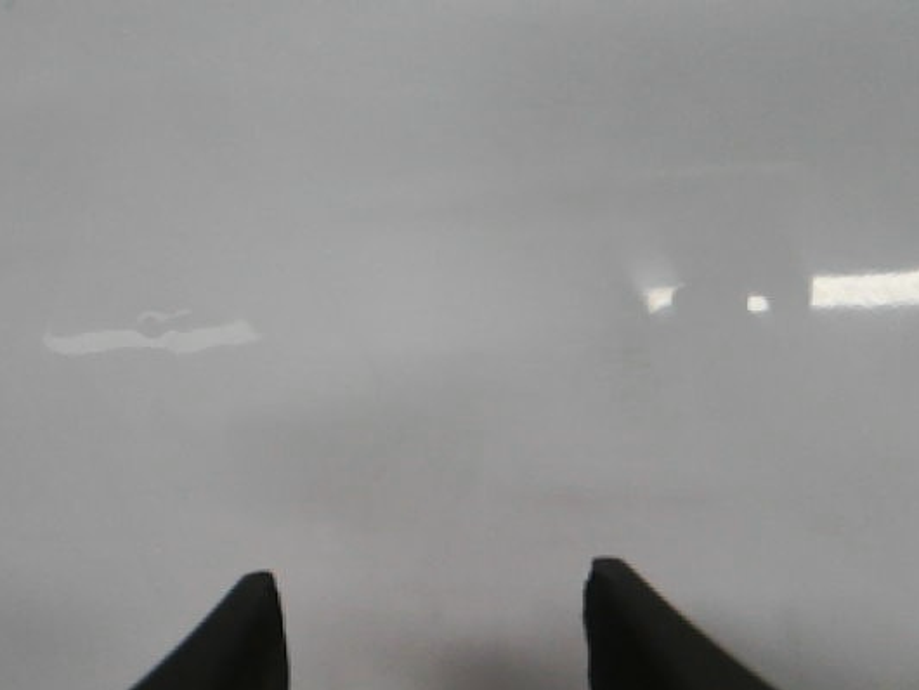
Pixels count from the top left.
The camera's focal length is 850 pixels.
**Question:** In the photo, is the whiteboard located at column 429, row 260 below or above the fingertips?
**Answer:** above

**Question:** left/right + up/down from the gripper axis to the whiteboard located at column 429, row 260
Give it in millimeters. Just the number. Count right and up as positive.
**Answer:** (-1, 35)

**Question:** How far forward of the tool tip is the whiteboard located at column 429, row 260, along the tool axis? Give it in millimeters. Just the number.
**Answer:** 80

